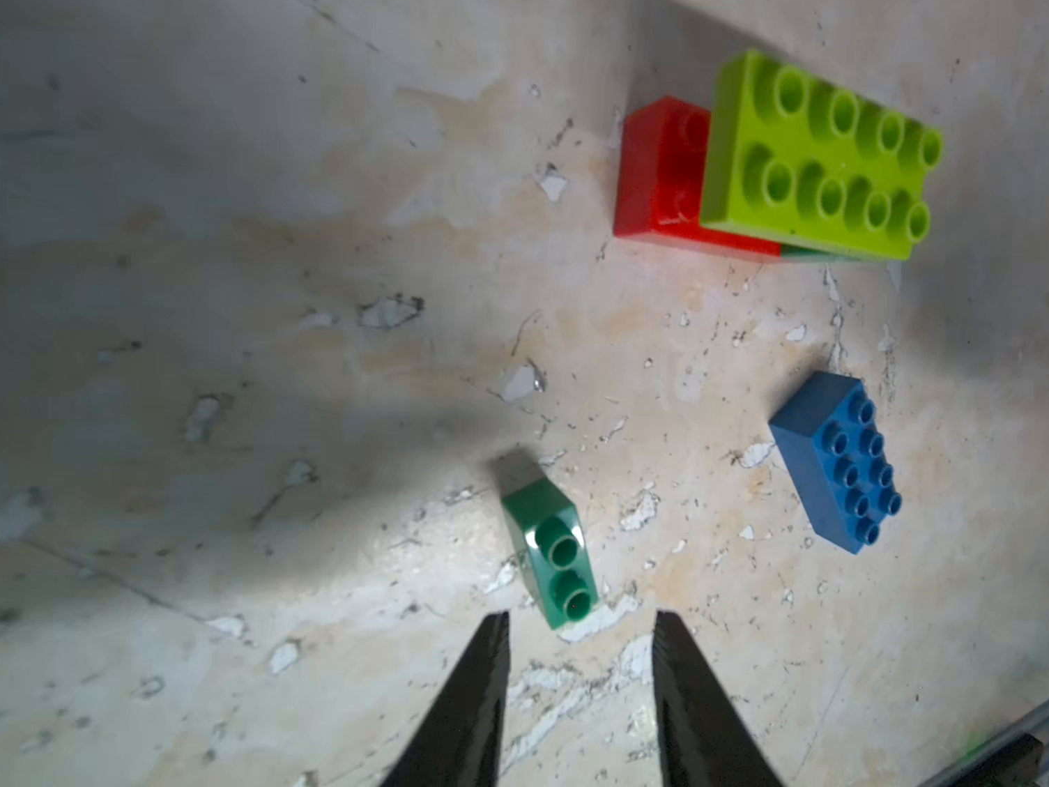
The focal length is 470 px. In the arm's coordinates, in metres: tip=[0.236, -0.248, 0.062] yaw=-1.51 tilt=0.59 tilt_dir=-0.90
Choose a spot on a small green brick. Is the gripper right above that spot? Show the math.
Small green brick: at (553, 552)
Where the gripper would land: (535, 565)
Error right in the picture ≈ 0.005 m
Error up in the picture ≈ 0.004 m
Picture right, in the arm's axes = (cos(yaw), sin(yaw)) = (cos(-1.51), sin(-1.51)) = (0.061, -0.998)
Picture up, in the arm's axes = (-sin(yaw), cos(yaw)) = (0.998, 0.061)
Move = error right · picture right + error up · picture up = 0.005 · (0.061, -0.998) + 0.004 · (0.998, 0.061) = (0.004, -0.005) m
Target = tip + move = (0.236, -0.248) + (0.004, -0.005) = (0.240, -0.253) m
Length of the move = √(0.004² + (-0.005)²) = 0.006 m
Lined up (within 0.02 m)? 0.006 < 0.02, so yes
